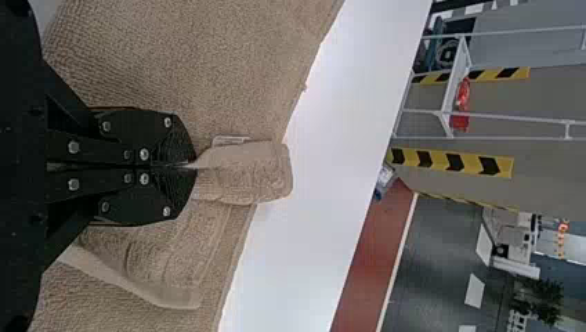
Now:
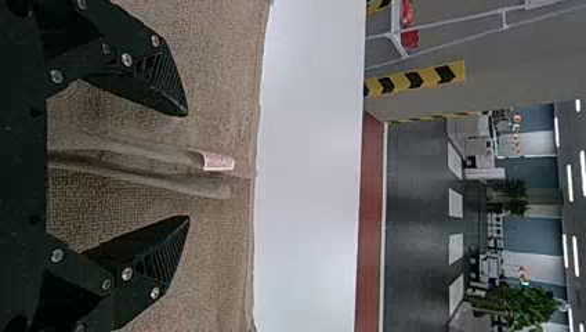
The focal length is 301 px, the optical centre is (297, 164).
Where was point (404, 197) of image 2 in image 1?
[417, 270]
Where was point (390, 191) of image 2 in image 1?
[404, 263]
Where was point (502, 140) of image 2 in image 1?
[544, 235]
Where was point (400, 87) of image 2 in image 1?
[437, 166]
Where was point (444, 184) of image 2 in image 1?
[466, 266]
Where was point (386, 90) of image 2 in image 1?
[422, 164]
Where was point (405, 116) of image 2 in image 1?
[438, 193]
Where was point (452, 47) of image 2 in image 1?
[503, 142]
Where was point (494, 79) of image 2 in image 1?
[543, 186]
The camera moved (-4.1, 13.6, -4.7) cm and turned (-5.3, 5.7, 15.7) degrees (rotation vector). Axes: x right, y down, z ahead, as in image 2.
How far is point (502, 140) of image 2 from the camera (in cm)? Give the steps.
Same point in image 1: (544, 235)
Lens distortion: small
With the camera's turn undone = (544, 235) rotated by (5.3, -5.7, -15.7) degrees = (502, 143)
Shift in y = 143 − 140 = 3 px, too small to triangulate
Depth ≈ 1207.6 cm
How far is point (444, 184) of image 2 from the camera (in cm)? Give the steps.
Same point in image 1: (466, 266)
Lens distortion: small
With the camera's turn undone = (466, 266) rotated by (5.3, -5.7, -15.7) degrees = (442, 190)
Shift in y = 190 − 184 = 6 px, too small to triangulate
Depth ≈ 556.7 cm
